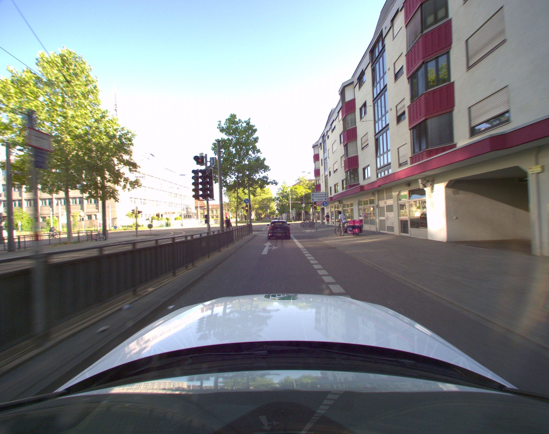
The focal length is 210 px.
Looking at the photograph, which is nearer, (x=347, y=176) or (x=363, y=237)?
(x=363, y=237)

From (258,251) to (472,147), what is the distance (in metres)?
9.04

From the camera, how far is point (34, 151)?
2.21 meters

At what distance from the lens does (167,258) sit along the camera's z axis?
488cm

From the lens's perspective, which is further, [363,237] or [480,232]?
[363,237]

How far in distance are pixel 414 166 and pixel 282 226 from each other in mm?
8413

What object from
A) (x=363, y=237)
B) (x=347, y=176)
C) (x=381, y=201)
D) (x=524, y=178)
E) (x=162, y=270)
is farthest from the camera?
(x=347, y=176)

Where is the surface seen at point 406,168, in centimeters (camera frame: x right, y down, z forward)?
(670, -245, 1076)

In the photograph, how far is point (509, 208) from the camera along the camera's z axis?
9.95 meters

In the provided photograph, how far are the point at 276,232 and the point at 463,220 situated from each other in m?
10.1

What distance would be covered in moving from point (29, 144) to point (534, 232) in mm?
11617

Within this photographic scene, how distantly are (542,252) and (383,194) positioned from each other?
973 cm

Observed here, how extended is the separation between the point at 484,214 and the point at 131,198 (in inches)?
3236

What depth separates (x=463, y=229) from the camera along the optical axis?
992cm

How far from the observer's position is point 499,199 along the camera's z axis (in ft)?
32.6

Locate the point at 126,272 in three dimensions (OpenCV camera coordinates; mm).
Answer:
(-2630, 975, 3555)

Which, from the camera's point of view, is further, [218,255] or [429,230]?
[429,230]

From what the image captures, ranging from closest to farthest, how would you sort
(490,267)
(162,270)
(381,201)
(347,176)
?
(162,270) → (490,267) → (381,201) → (347,176)

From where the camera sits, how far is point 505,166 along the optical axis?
7.25 meters

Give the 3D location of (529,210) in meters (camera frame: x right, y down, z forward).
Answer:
(8.10, -0.17, 6.62)

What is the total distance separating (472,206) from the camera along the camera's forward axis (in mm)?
9932

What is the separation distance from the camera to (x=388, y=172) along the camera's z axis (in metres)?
14.8

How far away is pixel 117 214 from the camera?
60.9m
